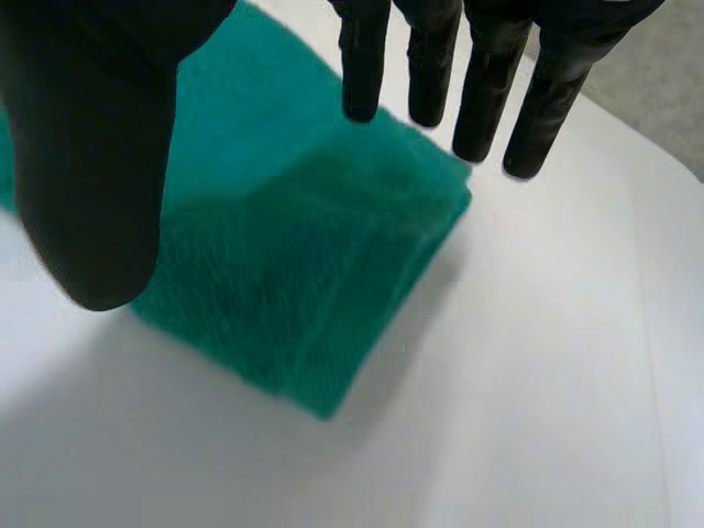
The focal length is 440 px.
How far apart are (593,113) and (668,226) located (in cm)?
19.8

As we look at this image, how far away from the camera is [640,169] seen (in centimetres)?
44.8

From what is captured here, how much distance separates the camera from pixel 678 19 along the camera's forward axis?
0.49m

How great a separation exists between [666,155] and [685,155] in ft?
0.18

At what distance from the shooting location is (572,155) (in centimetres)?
39.2

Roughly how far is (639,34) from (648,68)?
4.2 centimetres

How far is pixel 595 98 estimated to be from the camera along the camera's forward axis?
0.56 meters

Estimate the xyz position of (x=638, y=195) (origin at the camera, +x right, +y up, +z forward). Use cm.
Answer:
(26.9, 6.0, 39.7)

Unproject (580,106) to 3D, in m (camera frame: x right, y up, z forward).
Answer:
(0.281, 0.187, 0.520)

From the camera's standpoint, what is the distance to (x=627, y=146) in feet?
1.59

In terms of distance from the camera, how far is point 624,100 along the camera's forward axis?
0.55 meters

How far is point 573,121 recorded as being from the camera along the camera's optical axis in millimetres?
467

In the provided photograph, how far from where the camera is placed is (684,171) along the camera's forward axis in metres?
0.52

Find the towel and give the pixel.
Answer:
(297,264)
